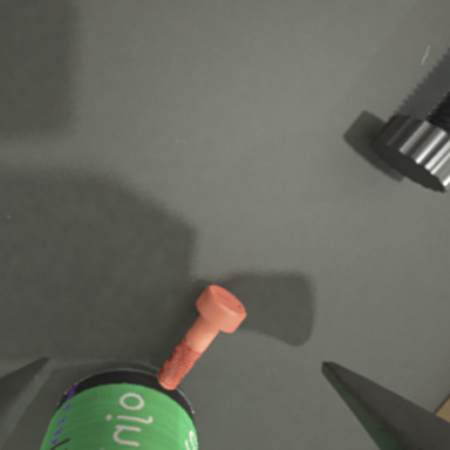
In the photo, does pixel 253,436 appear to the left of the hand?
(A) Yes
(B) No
B
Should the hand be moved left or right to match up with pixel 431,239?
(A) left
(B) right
B
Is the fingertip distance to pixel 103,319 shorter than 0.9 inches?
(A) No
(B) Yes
A
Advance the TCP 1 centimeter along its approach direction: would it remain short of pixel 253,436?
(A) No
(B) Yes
B
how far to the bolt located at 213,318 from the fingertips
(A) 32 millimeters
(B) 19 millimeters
B
